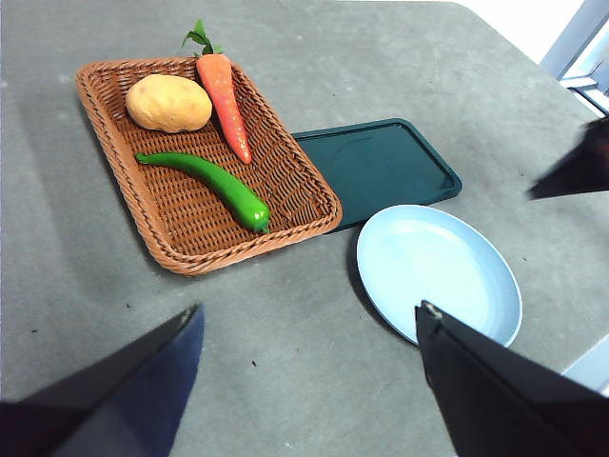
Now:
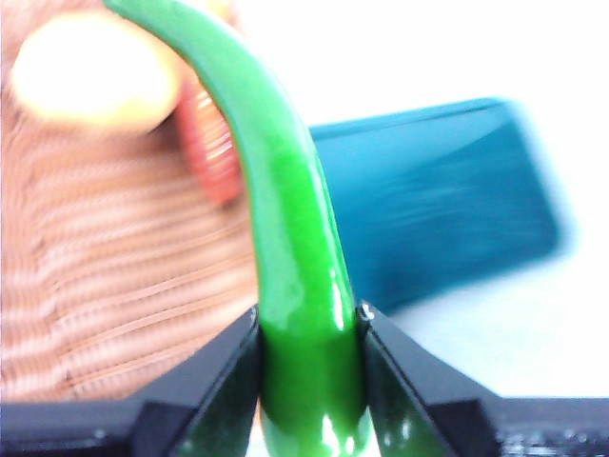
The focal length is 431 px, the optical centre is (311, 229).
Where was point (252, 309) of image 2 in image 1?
moved
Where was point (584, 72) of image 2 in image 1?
[442, 107]
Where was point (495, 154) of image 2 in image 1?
[399, 145]
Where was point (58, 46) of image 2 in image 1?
[155, 78]
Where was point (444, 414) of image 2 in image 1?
on the gripper
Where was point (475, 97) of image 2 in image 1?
[379, 119]
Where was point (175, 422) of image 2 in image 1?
on the gripper
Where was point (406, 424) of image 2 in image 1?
moved
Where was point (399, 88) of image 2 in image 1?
[334, 116]
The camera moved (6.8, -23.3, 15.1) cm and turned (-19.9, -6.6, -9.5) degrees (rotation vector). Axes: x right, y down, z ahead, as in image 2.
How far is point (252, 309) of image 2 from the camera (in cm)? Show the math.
Same point in image 1: it moved, so can't triangulate
Estimated depth ≈ 12.4 cm
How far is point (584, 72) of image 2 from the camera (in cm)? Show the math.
Same point in image 1: (442, 107)
Lens distortion: small
Without the rotation = (442, 107) rotated by (19.9, 6.6, 9.5) degrees = (566, -56)
Parallax in y = -56 - 72 = -128 px
Pixels from centre = -56 - 229 = -285 px
Depth = (focal length × move down - pixels from centre × move ahead) / parallax = (431 × (-23.3) - (-285) × 15.1) / (-128) = (-10042.3 - (-4303.5)) / (-128) = -5738.8 / (-128) = 44.8 cm
